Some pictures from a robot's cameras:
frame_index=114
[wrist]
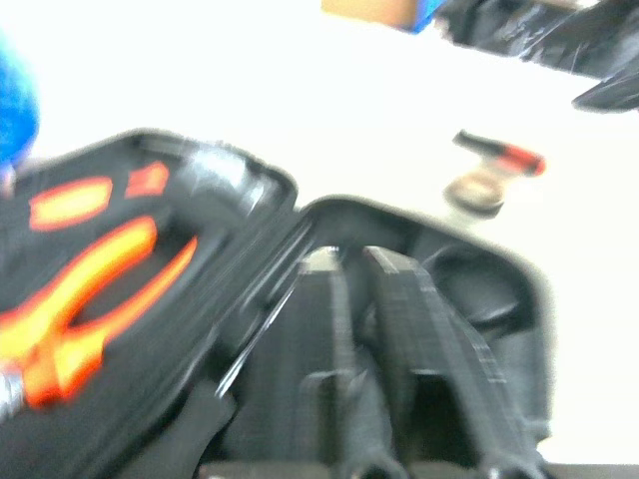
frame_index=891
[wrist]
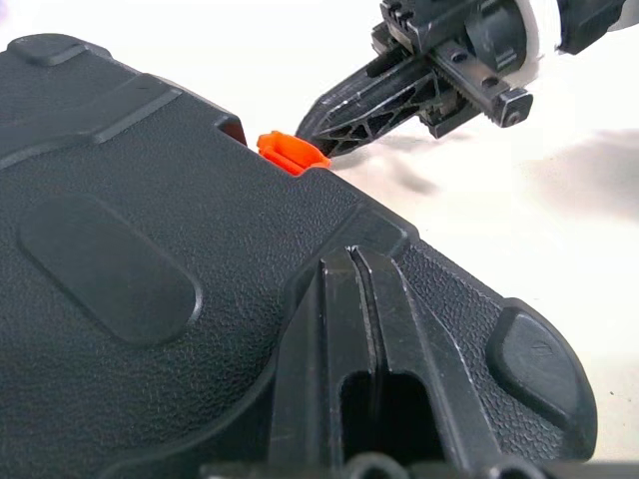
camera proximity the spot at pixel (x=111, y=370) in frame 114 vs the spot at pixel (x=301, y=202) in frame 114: The spot at pixel (x=111, y=370) in frame 114
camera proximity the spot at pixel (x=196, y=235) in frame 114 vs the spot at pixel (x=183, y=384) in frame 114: The spot at pixel (x=183, y=384) in frame 114
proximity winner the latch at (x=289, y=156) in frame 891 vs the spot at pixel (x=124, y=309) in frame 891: The spot at pixel (x=124, y=309) in frame 891
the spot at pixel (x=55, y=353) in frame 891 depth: 92 millimetres
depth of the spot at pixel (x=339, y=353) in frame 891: 60 millimetres
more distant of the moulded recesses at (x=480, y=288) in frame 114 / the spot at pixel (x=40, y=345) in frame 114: The moulded recesses at (x=480, y=288) in frame 114
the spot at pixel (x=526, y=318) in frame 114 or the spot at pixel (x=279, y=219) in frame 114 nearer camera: The spot at pixel (x=526, y=318) in frame 114
